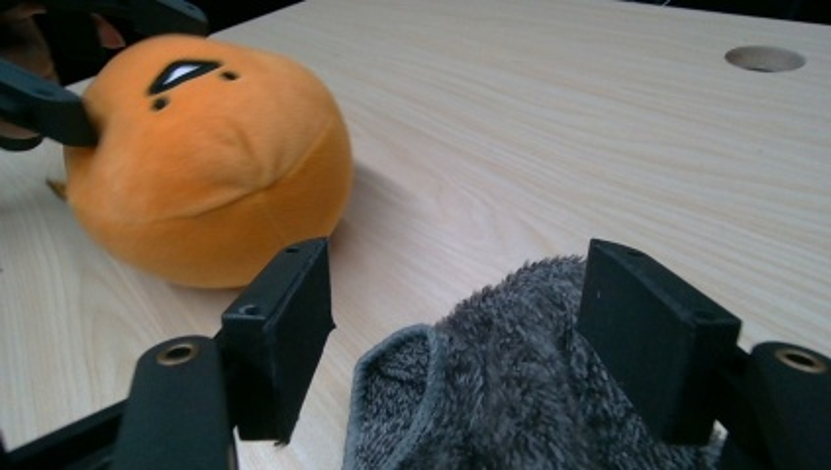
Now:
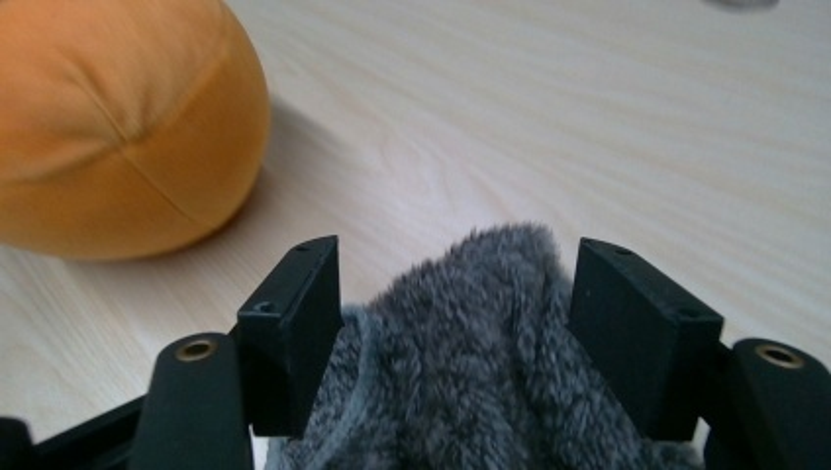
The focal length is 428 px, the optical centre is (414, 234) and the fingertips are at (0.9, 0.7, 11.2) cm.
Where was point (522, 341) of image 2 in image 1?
[574, 359]
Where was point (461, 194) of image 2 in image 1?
[512, 236]
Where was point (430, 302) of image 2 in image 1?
[491, 321]
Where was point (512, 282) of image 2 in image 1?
[564, 305]
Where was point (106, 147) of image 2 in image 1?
[245, 193]
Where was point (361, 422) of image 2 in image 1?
[429, 430]
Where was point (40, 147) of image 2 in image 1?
[199, 193]
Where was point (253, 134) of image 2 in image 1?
[343, 186]
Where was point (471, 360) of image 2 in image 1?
[532, 366]
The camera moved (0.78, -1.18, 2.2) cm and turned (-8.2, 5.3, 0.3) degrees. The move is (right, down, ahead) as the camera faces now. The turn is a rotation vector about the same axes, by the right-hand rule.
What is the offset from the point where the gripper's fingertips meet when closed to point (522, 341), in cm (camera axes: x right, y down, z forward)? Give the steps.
Same point in image 1: (574, 359)
Lens distortion: small
Corrected for the turn = (574, 359) rotated by (8.2, -5.3, -0.3) degrees = (527, 291)
Parallax in y = 291 − 341 = -50 px
Pixels from centre = 291 − 234 = 57 px
Depth = (focal length × move down − pixels from centre × move ahead) / parallax = (428 × (-1.18) − 57 × 2.2) / (-50) = (-505.04 − 125.4) / (-50) = -630.44 / (-50) = 12.6 cm
Right of the camera = (x − centre x) × depth / focal length = (522 − 414) × 12.6 / 428 = 3.2 cm
Down from the camera = (y − centre y) × depth / focal length = (341 − 234) × 12.6 / 428 = 3.1 cm
From the fingertips = (right, down, depth) − fingertips = (3.2, 3.1, 12.6) − (0.9, 0.7, 11.2) = (2.3, 2.4, 1.4) cm
If I closed now, would that point be between the fingertips? no
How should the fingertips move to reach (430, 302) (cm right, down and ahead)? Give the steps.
Same point in image 1: (491, 321)
Lens distortion: small
Corrected for the turn = (491, 321) rotated by (8.2, -5.3, -0.3) degrees = (450, 258)
Parallax in y = 258 − 302 = -44 px
Pixels from centre = 258 − 234 = 24 px
Depth = (focal length × move down − pixels from centre × move ahead) / parallax = (428 × (-1.18) − 24 × 2.2) / (-44) = (-505.04 − 52.8) / (-44) = -557.84 / (-44) = 12.7 cm
Right of the camera = (x − centre x) × depth / focal length = (430 − 414) × 12.7 / 428 = 0.5 cm
Down from the camera = (y − centre y) × depth / focal length = (302 − 234) × 12.7 / 428 = 2.0 cm
From the fingertips = (right, down, depth) − fingertips = (0.5, 2.0, 12.7) − (0.9, 0.7, 11.2) = (-0.4, 1.3, 1.5) cm
If I closed now, would that point be between the fingertips? maybe
